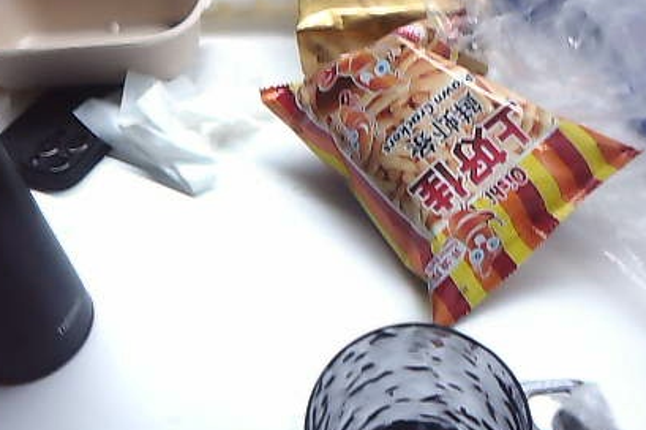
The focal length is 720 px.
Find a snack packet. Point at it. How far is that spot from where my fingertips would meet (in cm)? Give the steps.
Where the fingertips would meet: at (273, 415), depth: about 9.6 cm
Snack packet: at (466, 176), depth: about 37.7 cm
Ahead = object depth - fingertip depth = 37.7 - 9.6 = 28.1 cm
Right of the fingertips: about 7.5 cm
Down from the fingertips: about -1.6 cm
Straight-line distance = sqrt(ahead^2 + right^2 + down^2) = sqrt(28.1^2 + 7.5^2 + (-1.6)^2) = 29.1 cm
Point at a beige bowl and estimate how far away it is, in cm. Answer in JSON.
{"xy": [45, 27], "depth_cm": 59.4}
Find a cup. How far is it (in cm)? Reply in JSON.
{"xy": [420, 429], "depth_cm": 31.3}
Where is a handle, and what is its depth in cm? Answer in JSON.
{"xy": [533, 389], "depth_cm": 25.8}
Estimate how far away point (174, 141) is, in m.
0.467
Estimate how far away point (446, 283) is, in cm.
36.6
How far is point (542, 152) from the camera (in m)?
0.385
